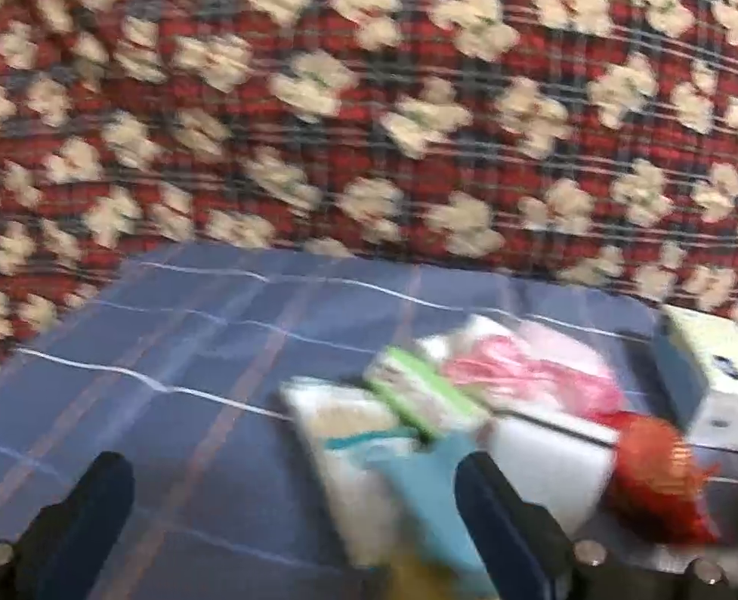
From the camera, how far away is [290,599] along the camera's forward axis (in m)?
0.156

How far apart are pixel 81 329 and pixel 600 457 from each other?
0.363m

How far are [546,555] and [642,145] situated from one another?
1.508ft

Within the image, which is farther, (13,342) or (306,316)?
(13,342)

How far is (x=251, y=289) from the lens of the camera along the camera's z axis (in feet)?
1.351

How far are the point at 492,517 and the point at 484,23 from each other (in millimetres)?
413

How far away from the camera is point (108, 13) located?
1.218 ft

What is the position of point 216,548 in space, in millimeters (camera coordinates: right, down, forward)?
(-64, 108, 172)

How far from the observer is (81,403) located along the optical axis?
0.784ft

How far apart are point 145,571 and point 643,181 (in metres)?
0.525

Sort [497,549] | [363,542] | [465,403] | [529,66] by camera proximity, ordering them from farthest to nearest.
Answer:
[529,66] → [465,403] → [363,542] → [497,549]

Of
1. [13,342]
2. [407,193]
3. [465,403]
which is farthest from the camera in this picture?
[13,342]

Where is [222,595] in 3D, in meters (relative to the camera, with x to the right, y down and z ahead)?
(-0.055, 0.119, 0.151)

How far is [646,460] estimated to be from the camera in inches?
7.96

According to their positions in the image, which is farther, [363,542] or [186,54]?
[186,54]

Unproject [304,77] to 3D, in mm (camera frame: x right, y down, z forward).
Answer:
(-54, -214, 405)

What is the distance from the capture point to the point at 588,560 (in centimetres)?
7.1

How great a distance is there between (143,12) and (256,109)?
172 millimetres

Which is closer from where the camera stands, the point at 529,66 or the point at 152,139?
the point at 529,66

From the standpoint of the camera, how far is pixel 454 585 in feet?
0.423

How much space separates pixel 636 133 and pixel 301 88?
0.338 meters

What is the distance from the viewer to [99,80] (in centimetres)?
43.9

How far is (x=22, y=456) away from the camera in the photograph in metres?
0.189
